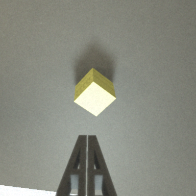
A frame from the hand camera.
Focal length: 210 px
The cube at column 94, row 92 has a depth from the camera of 16.8 cm.
Comparing point column 138, row 68 with point column 43, row 149, the object at greater depth is point column 43, row 149.
Measured from the camera, point column 12, row 103 is 20.0 cm away.
Point column 22, row 133 lies at roughly 22.2 cm from the camera.
In camera coordinates, point column 181, row 150 has a depth of 24.5 cm.
The distance between the camera and point column 39, row 153 comes out to 24.0 cm.
